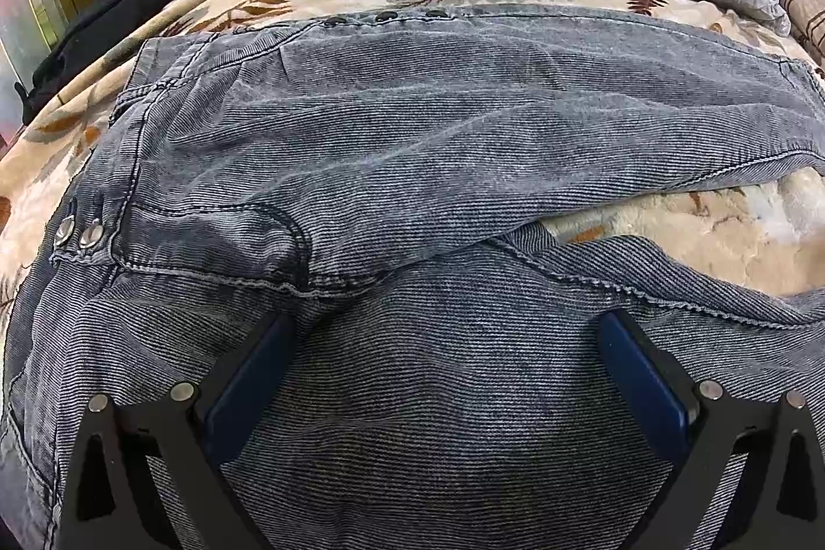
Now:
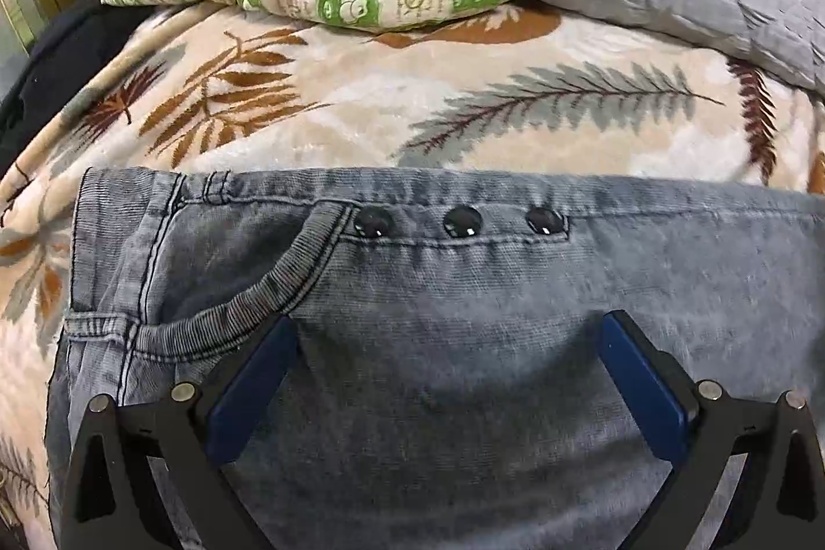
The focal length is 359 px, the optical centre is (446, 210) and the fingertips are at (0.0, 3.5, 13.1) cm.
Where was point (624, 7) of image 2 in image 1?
out of view
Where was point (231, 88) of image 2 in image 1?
[248, 15]
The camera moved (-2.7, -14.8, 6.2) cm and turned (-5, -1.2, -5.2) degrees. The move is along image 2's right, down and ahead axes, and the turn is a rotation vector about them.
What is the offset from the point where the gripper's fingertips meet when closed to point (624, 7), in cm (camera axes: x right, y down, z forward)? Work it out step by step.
In image 1: out of view, so can't triangulate
Depth ≈ 23.3 cm
Right of the camera ≈ 14.6 cm
Down from the camera ≈ -16.6 cm
Offset = (right, down, depth) − fingertips = (14.6, -16.6, 23.3) − (0.0, 3.5, 13.1) = (14.6, -20.1, 10.2) cm
Between the fingers? no
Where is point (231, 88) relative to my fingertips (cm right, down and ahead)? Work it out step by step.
In image 1: (248, 15)
Lens distortion: too large to triangulate
Depth ≈ 19.0 cm
Right of the camera ≈ -13.7 cm
Down from the camera ≈ -7.8 cm
Offset = (right, down, depth) − fingertips = (-13.7, -7.8, 19.0) − (0.0, 3.5, 13.1) = (-13.7, -11.3, 5.9) cm
Between the fingers? no
